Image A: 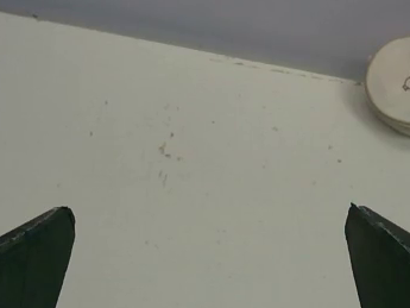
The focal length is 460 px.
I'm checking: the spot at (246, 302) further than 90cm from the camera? no
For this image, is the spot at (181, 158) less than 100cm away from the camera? yes
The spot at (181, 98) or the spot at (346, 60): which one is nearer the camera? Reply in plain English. The spot at (181, 98) is nearer.
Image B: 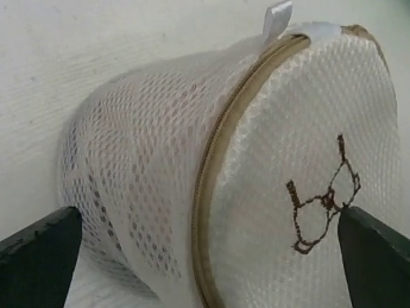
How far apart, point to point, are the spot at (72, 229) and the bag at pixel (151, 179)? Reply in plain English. Estimated: 5.3cm.
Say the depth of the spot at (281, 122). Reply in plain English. That's 17.4cm.
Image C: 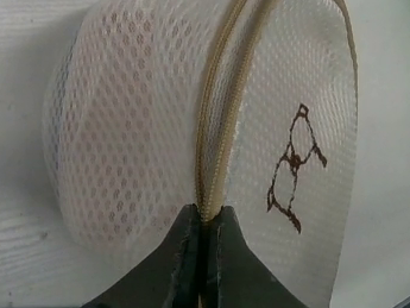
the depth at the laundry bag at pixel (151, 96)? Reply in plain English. The laundry bag at pixel (151, 96) sits about 14.9cm away.
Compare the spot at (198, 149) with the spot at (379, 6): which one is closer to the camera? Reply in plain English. The spot at (198, 149) is the nearer one.
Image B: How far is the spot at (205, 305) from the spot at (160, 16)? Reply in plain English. It comes to 22.6cm.
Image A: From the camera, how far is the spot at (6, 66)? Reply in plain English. It's 66.8cm away.
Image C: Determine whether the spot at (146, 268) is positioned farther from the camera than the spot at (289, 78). no
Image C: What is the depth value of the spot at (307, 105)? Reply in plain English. Close to 18.9cm.
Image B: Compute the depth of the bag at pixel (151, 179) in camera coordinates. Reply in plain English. The depth is 18.9cm.
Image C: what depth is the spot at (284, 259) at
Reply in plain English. Close to 18.6cm.
